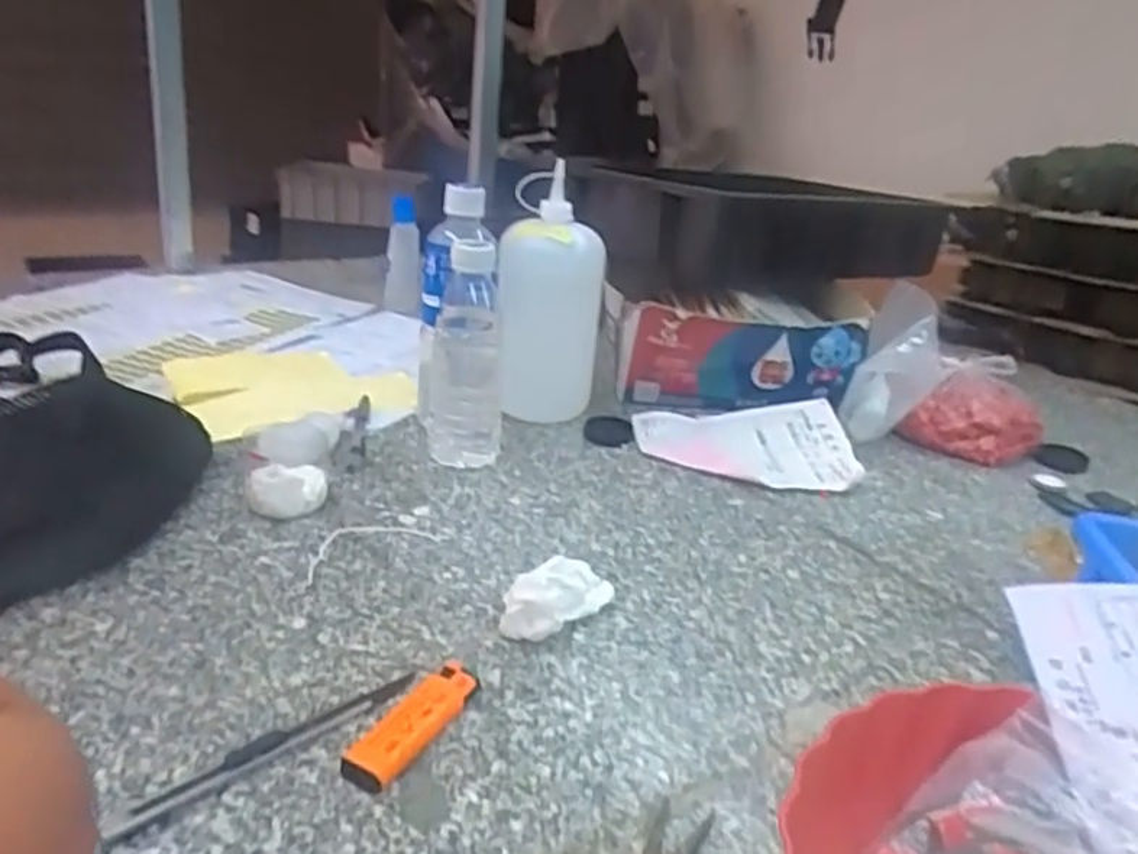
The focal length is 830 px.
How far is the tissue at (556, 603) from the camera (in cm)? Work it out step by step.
Opposite edges: (500, 633), (607, 580)
Actual size: about 7.0 cm
Size in the image = sqrt((607 - 500)^2 + (633 - 580)^2) = 119 px
Depth = focal length * actual size / size in the image = 830 * 7.0 / 119 = 48.8 cm
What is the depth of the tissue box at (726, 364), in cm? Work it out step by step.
Opposite edges: (617, 340), (861, 361)
Actual size: about 23.8 cm
Size in the image = sqrt((861 - 617)^2 + (361 - 340)^2) = 245 px
Depth = focal length * actual size / size in the image = 830 * 23.8 / 245 = 80.6 cm
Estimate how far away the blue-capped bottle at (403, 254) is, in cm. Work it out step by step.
Opposite edges: (408, 193), (399, 313)
Actual size: about 14.8 cm
Size in the image = sqrt((408 - 399)^2 + (313 - 193)^2) = 120 px
Depth = focal length * actual size / size in the image = 830 * 14.8 / 120 = 102.4 cm
